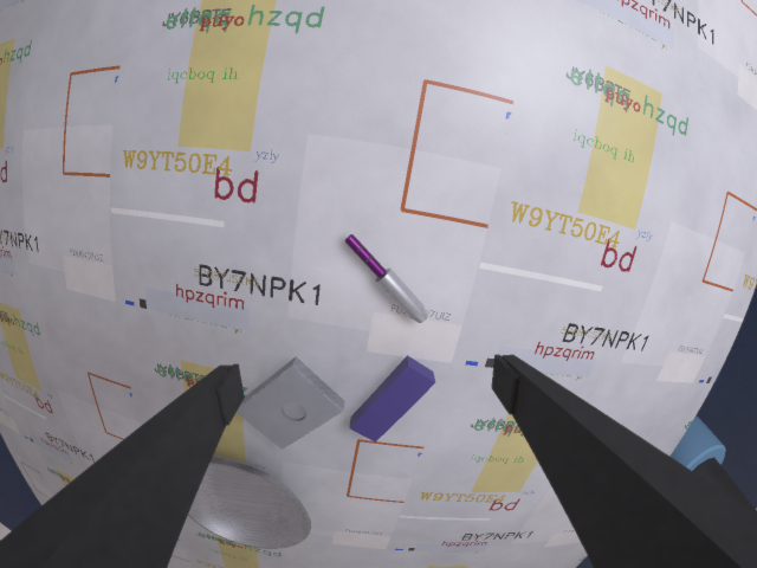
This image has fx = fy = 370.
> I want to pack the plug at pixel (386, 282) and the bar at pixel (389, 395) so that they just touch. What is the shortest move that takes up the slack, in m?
0.027 meters.
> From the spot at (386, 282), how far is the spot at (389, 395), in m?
0.078 meters.
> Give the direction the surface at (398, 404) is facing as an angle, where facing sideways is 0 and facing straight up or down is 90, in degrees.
90°.
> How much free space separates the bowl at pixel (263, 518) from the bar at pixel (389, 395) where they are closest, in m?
0.080 meters.
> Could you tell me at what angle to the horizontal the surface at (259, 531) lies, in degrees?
42°.
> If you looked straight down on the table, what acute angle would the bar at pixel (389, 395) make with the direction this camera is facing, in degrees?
34°.
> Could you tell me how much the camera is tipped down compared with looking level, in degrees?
70°.
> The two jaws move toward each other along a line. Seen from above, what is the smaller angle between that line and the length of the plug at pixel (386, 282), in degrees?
50°.
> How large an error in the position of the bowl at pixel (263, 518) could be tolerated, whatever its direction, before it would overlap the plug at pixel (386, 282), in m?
0.169 meters.
